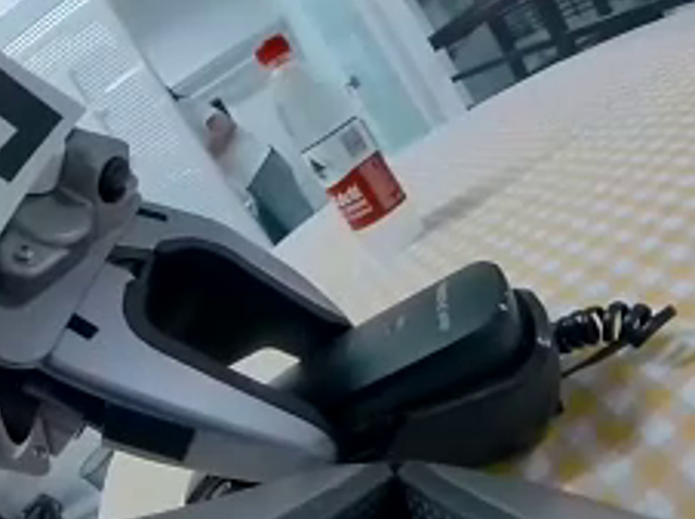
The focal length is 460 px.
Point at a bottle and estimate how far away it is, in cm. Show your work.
Position in the image: (327, 130)
Endpoints: (268, 37), (382, 216)
Apparent size = √((382 − 268)² + (216 − 37)²) = 212 px
Physical size ≈ 19.2 cm
Depth = focal length × physical size ÷ apparent size = 460 × 19.2 ÷ 212 = 41.7 cm
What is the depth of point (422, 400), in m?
0.148
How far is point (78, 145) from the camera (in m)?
0.141
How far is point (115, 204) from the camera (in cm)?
15.2
